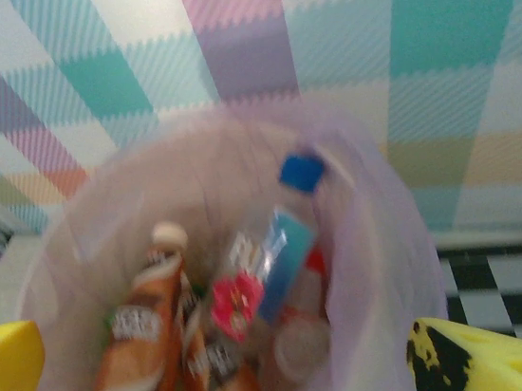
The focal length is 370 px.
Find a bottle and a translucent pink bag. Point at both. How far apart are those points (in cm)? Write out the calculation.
Bottle: pixel (139, 367), depth ≈ 25.9 cm
Translucent pink bag: pixel (194, 176), depth ≈ 37.1 cm
Offset across the image ≈ 14.4 cm
Depth offset = 37.1 - 25.9 = 11.2 cm
Total distance = sqrt(offset across the image^2 + depth offset^2) = sqrt(14.4^2 + 11.2^2) = 18.2 cm
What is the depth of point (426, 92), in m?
0.365
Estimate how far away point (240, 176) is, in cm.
37.1
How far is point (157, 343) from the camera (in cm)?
27.3
